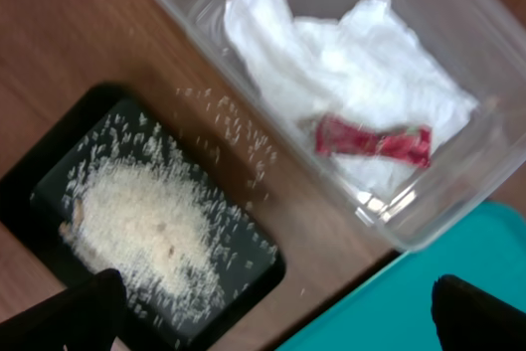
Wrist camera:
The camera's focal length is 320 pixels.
(1) From the tips of the fingers, how far is it to the black tray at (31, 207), in centimeters?
Solution: Approx. 38.7cm
